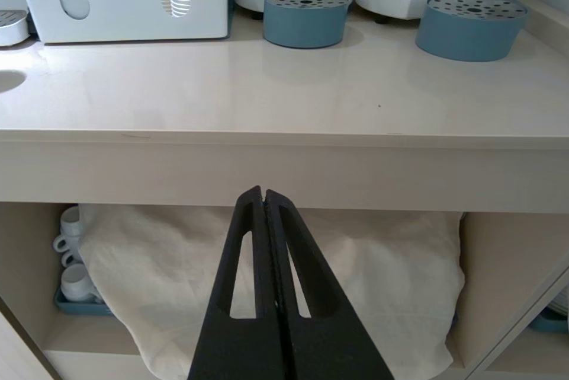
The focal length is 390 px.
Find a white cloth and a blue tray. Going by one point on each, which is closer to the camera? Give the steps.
White cloth: pixel (149, 245), depth ≈ 71.0 cm
Blue tray: pixel (78, 309), depth ≈ 78.3 cm
Compare the depths: 71.0 < 78.3
Closer: white cloth
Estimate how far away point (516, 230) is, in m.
0.570
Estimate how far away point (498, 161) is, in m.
0.386
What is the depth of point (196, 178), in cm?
42.6
